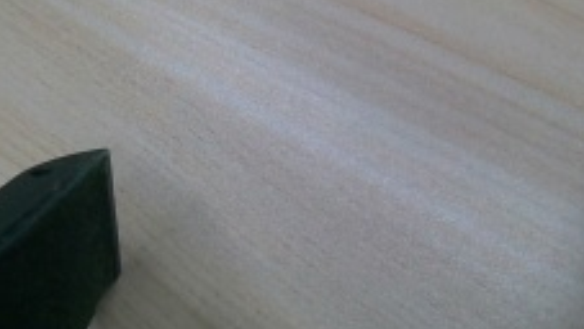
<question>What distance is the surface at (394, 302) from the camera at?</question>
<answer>The surface at (394, 302) sits about 0.095 meters away.</answer>
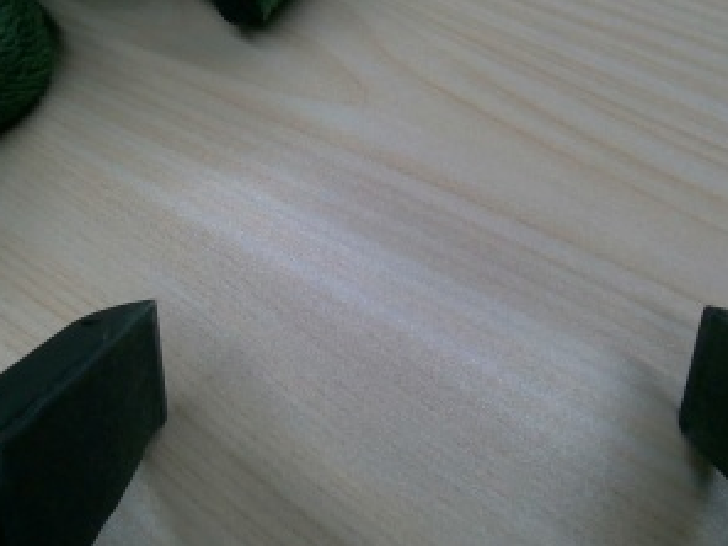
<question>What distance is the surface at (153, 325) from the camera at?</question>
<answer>The surface at (153, 325) sits about 0.077 meters away.</answer>
